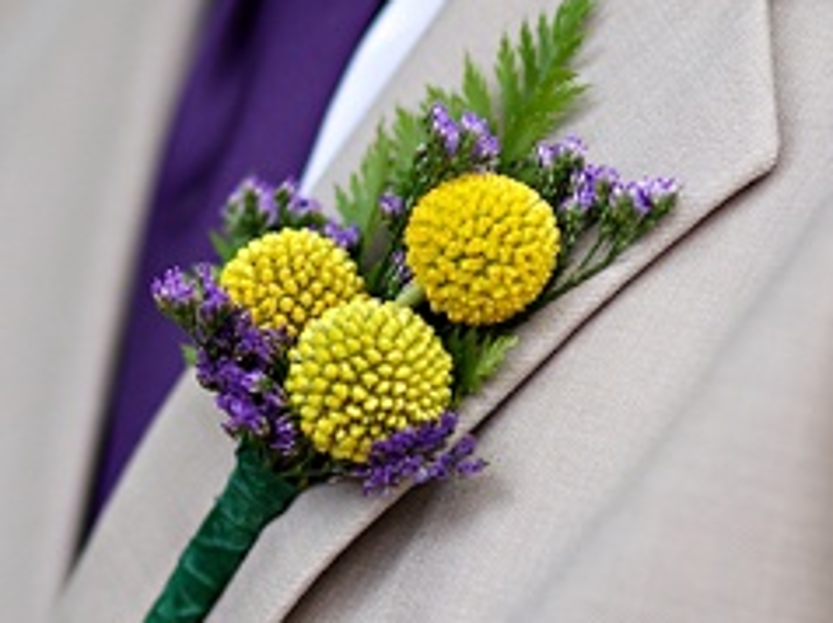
the boutonniere depth estimate: 524 mm
the yellow billy ball flower located at (365, 376) measured width: 26 mm
the purple statice flower located at (232, 358) length: 37 mm
